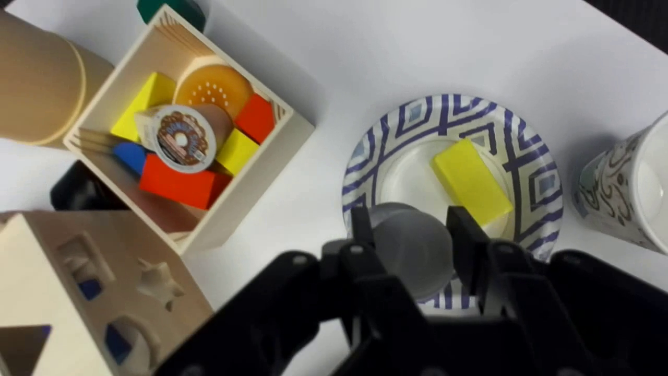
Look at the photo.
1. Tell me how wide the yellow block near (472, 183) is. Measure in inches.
About 1.2 in.
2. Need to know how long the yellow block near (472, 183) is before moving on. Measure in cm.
About 5.9 cm.
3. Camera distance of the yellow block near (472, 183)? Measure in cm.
About 26.7 cm.
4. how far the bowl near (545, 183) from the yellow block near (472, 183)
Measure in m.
About 0.047 m.
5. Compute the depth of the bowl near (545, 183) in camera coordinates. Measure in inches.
About 10.2 in.
